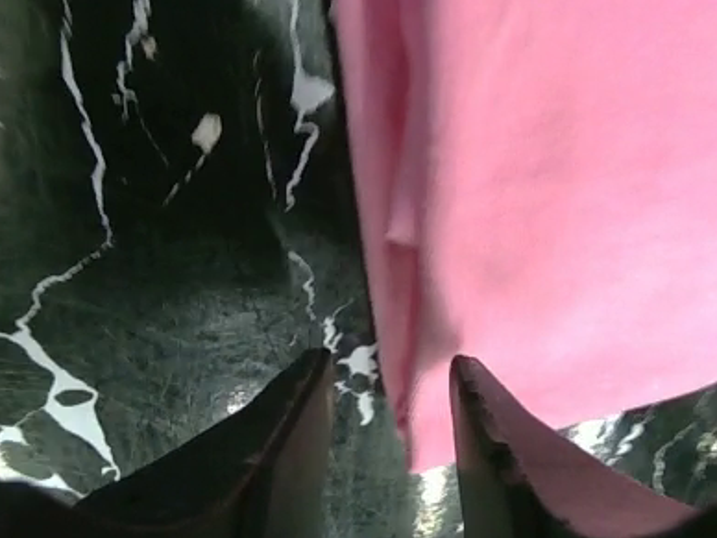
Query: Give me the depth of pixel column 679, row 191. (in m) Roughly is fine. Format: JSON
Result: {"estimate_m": 0.17}
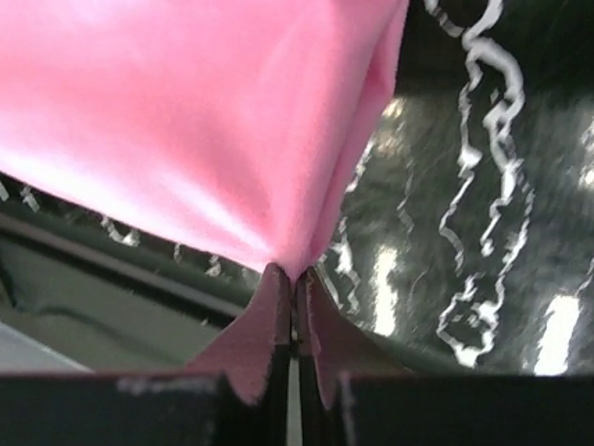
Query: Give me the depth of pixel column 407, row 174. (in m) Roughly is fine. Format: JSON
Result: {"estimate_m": 0.21}
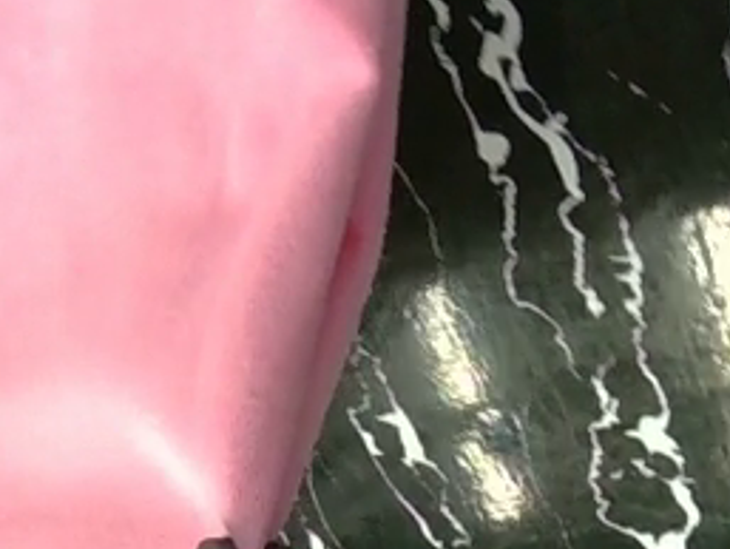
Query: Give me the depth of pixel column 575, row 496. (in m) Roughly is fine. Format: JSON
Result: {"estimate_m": 0.26}
